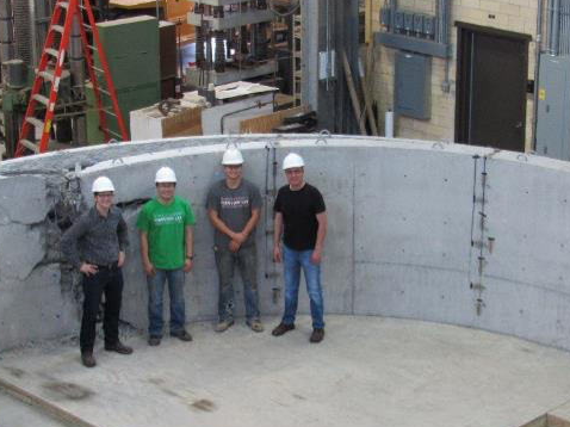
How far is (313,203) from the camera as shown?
513 inches

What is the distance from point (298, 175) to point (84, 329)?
2.32m

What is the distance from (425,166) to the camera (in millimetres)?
13439

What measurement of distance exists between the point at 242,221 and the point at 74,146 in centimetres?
635

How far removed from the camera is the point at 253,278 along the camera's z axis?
1354 cm

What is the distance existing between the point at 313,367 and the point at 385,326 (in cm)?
118

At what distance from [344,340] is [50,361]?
2.65 metres

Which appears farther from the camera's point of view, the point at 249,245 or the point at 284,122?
the point at 284,122

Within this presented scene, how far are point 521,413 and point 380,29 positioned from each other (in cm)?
783

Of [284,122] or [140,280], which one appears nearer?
[140,280]

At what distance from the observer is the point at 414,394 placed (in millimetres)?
12288

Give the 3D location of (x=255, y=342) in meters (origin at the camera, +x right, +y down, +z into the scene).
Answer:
(-0.27, 1.18, 13.38)

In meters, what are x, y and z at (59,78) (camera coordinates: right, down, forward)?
(-2.64, -1.58, 17.15)

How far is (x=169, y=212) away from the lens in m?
12.9

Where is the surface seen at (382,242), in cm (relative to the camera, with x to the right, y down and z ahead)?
(91, 27, 1377)

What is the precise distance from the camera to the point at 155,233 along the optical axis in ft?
42.5

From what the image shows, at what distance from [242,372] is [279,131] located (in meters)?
5.84

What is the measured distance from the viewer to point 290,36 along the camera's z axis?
21341 mm

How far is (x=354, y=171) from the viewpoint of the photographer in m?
13.6

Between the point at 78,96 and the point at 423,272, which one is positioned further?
the point at 78,96

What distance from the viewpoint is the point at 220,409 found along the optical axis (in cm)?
1201
